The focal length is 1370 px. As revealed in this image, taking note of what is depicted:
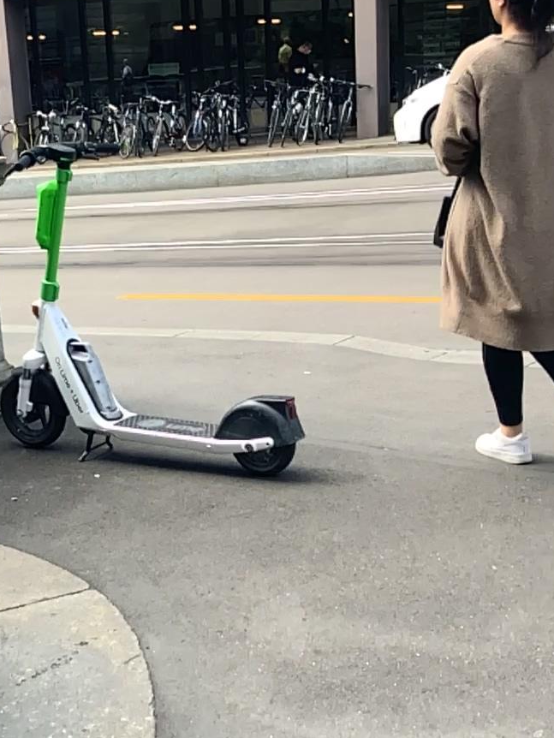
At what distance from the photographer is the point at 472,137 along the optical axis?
172 inches

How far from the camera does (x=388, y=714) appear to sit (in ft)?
9.66

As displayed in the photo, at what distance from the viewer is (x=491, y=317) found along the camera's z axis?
452 cm

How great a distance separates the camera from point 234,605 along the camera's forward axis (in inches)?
140

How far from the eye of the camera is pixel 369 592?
3.59 m

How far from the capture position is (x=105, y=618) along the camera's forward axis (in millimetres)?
3489

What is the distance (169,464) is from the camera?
4.71 meters
